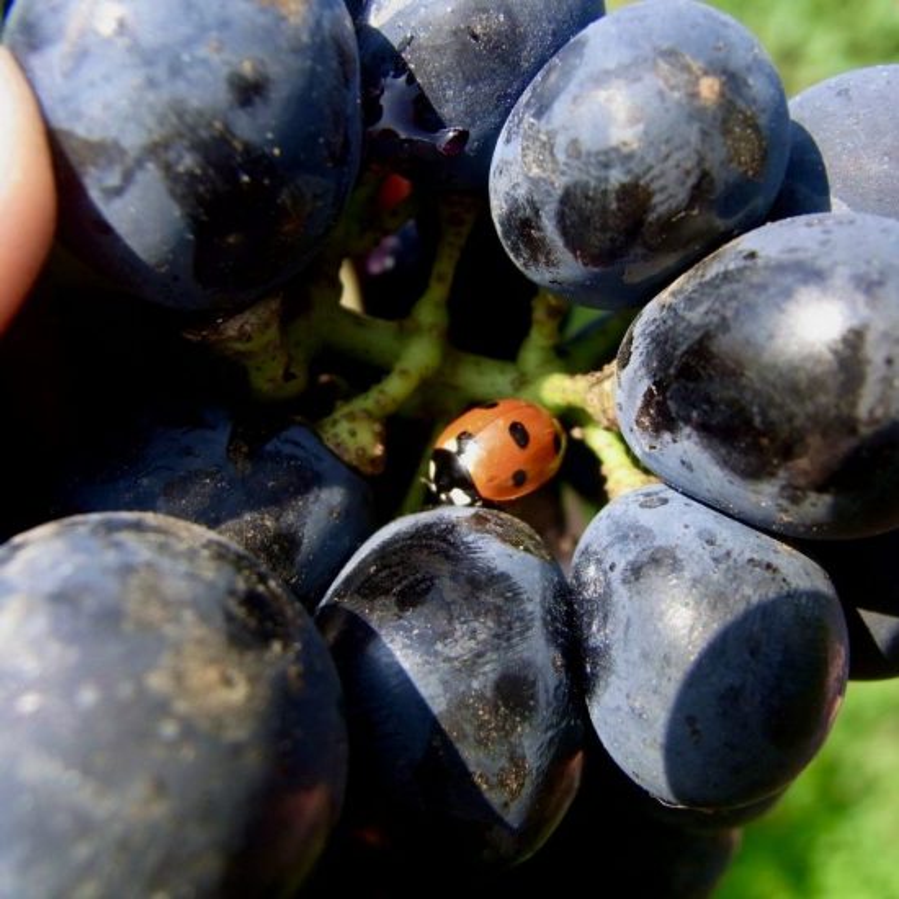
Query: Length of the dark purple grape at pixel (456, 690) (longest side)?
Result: Approx. 0.7 inches
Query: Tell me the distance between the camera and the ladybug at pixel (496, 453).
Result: Approx. 3.5 inches
